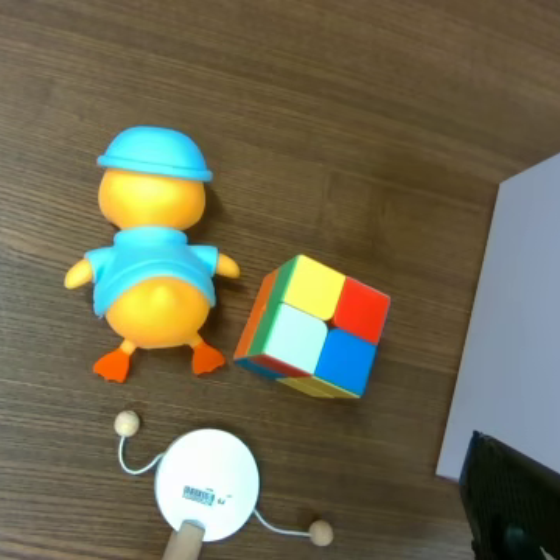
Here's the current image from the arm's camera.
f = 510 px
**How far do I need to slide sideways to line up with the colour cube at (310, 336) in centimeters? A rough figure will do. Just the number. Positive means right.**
4

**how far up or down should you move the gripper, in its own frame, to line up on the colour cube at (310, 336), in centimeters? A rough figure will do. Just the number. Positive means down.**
5

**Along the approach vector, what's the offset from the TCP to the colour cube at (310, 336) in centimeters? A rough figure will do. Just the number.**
12

